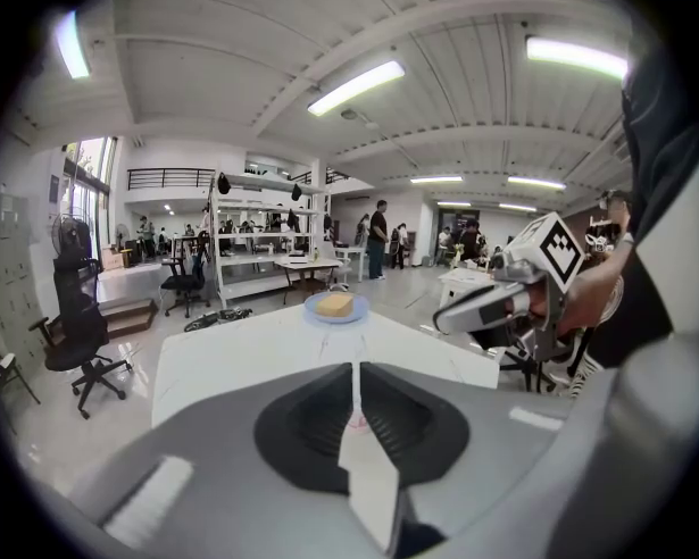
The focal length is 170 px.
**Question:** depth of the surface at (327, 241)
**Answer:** 332 centimetres

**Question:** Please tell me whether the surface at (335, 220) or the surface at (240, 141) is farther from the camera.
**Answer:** the surface at (335, 220)

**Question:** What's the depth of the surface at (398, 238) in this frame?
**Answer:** 511 centimetres

